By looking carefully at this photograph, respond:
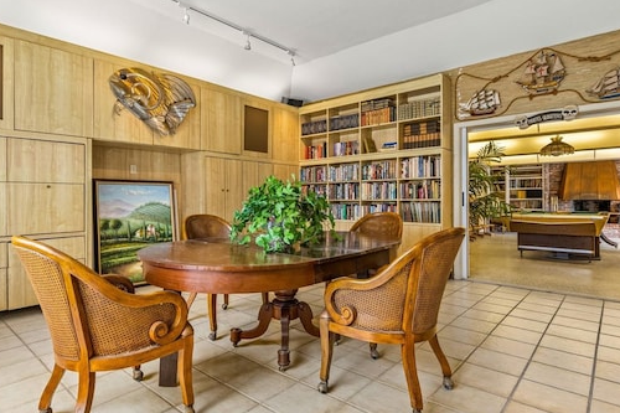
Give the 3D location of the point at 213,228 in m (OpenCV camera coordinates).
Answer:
(-0.92, 0.21, 3.20)

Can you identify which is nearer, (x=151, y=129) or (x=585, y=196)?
(x=151, y=129)

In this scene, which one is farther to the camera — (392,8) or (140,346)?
(392,8)

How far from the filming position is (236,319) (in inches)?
120

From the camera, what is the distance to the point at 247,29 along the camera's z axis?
4.53 meters

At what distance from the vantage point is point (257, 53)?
514 cm

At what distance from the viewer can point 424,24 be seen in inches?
184

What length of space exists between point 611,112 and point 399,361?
370 centimetres

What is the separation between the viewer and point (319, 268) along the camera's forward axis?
1841mm

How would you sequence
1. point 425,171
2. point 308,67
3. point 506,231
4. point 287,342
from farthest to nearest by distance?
1. point 506,231
2. point 308,67
3. point 425,171
4. point 287,342

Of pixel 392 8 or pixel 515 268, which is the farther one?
pixel 515 268

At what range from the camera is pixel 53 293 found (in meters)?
1.29

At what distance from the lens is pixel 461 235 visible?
1.81m

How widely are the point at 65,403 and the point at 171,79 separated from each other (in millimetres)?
3600

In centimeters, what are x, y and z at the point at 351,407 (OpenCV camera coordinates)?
(20, 102, 175)

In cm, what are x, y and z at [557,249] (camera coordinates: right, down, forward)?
(440, 79, 662)

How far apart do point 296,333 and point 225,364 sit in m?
0.72

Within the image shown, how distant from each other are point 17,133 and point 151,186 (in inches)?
63.2

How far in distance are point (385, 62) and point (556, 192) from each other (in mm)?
9912

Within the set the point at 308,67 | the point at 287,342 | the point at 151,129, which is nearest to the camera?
the point at 287,342

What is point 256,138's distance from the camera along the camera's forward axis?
5.28m

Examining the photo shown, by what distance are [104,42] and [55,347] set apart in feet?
11.6

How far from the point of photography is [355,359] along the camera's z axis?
2331mm
